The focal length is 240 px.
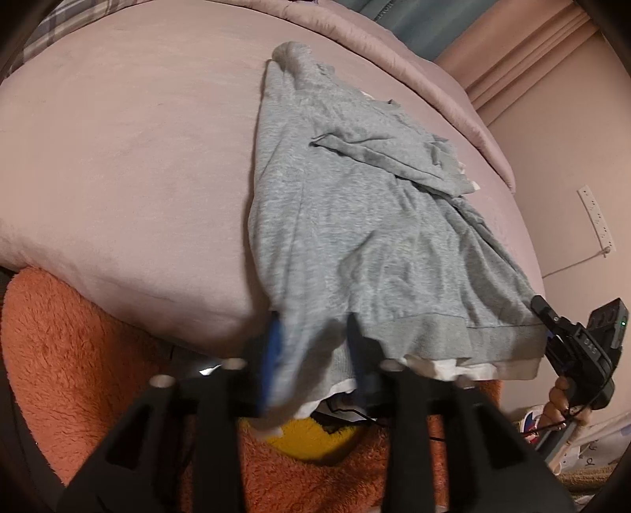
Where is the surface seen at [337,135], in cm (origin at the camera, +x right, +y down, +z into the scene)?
(1.9, -11.3, 20.1)

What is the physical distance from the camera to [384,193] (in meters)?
0.209

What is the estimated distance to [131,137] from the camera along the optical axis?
0.415ft

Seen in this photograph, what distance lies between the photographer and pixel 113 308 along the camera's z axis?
11.1 cm

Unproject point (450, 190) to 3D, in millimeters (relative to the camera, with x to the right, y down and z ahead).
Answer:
(165, -85, 259)

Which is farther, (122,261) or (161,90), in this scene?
(161,90)

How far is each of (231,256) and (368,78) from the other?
530 mm

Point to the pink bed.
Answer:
[118, 158]

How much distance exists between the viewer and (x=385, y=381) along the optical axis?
2.68 inches

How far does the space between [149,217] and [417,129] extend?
1.218 ft

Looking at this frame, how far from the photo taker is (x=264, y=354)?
79 mm

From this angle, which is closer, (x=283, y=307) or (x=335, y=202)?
(x=283, y=307)

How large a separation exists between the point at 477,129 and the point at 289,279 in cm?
96.0

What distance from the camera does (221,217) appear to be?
14.3cm

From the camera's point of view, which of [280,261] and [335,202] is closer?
[280,261]

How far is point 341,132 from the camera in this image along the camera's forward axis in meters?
0.200

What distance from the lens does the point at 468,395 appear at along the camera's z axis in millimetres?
56

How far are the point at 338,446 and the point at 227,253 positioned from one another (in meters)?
0.302
